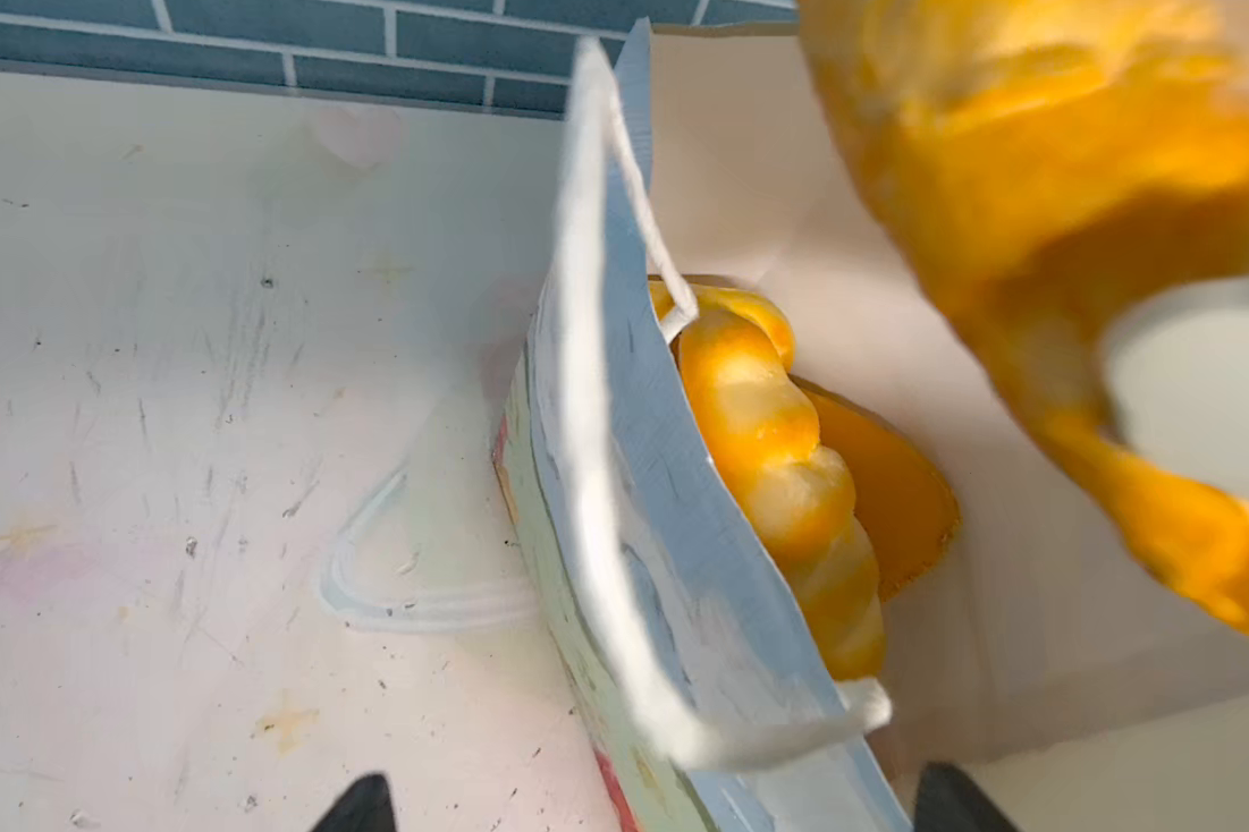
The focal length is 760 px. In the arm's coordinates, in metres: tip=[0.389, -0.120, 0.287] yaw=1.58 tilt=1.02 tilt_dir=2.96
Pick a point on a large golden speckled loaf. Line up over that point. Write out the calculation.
Large golden speckled loaf: at (1029, 90)
Where the gripper would land: (450, 828)
Offset right in the picture ≈ 0.014 m
Offset up in the picture ≈ 0.050 m
Picture right, in the arm's axes = (cos(yaw), sin(yaw)) = (cos(1.58), sin(1.58)) = (-0.009, 1.000)
Picture up, in the arm's axes = (-sin(yaw), cos(yaw)) = (-1.000, -0.009)
Move = offset right × picture right + offset up × picture up = 0.014 × (-0.009, 1.000) + 0.050 × (-1.000, -0.009) = (-0.050, 0.014) m
Target = tip + move = (0.389, -0.120) + (-0.050, 0.014) = (0.339, -0.106) m
Length of the move = √((-0.050)² + 0.014²) = 0.052 m
Already lined up (within 0.02 m)? 0.052 ≥ 0.02, so no
